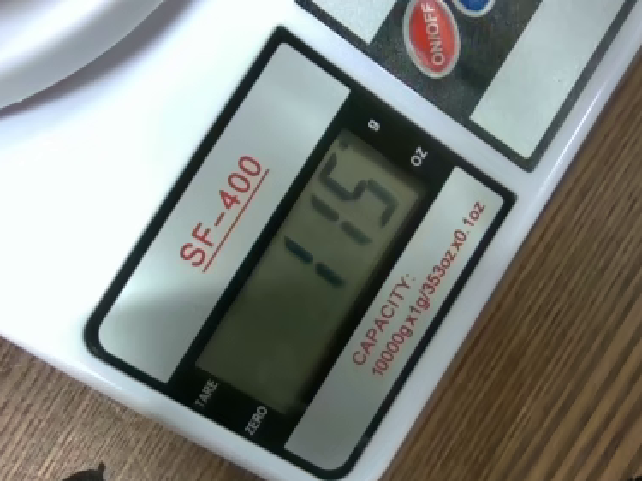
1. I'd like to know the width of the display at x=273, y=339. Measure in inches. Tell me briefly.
For the display at x=273, y=339, the width is 0.8in.
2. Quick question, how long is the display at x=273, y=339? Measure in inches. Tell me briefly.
Physically, the display at x=273, y=339 is about 2.0in in length.
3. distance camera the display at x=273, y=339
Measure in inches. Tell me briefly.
Measured from the camera, the display at x=273, y=339 is 4.1in away.
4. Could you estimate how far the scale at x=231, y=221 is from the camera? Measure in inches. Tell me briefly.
The z-distance from the camera to the scale at x=231, y=221 is 4.0in.
